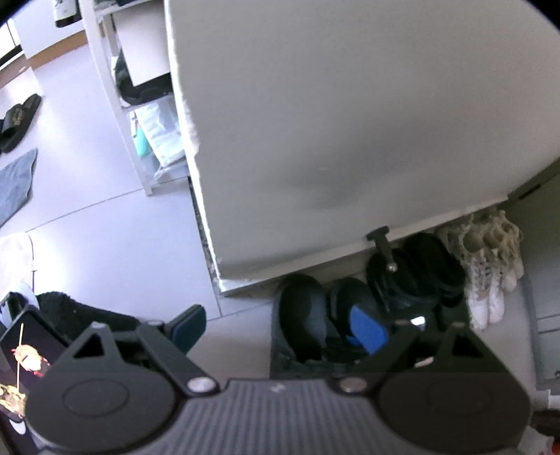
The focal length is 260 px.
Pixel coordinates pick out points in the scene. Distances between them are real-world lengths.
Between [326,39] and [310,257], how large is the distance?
342 mm

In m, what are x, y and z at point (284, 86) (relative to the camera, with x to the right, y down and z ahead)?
(0.001, -0.064, 0.091)

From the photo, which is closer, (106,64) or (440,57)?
(440,57)

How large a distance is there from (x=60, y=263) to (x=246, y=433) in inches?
21.11

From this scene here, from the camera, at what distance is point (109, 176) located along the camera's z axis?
1.439 feet

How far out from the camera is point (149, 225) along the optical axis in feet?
1.425

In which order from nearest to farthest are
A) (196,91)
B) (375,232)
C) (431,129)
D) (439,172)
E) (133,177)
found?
1. (196,91)
2. (431,129)
3. (439,172)
4. (375,232)
5. (133,177)

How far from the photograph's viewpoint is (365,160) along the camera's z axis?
172 mm

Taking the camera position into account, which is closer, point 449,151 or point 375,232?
point 449,151

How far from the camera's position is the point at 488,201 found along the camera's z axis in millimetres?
544

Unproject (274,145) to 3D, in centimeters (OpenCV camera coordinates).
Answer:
(-0.3, -5.2, 12.7)

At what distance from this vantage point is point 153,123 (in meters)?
0.353

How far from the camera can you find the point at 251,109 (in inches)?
3.85

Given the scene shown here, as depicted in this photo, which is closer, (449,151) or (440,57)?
(440,57)

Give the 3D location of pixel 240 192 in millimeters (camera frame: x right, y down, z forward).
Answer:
(-25, -34, 160)

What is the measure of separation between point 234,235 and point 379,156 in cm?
13.5

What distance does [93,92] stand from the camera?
1.581 ft

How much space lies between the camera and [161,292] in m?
0.411

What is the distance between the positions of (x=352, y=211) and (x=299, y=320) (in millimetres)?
212

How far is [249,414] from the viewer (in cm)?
4.8

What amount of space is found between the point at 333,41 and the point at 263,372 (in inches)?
17.60

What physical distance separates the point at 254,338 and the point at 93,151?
0.526 meters

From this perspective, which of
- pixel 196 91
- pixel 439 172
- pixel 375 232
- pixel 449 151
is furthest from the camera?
pixel 375 232
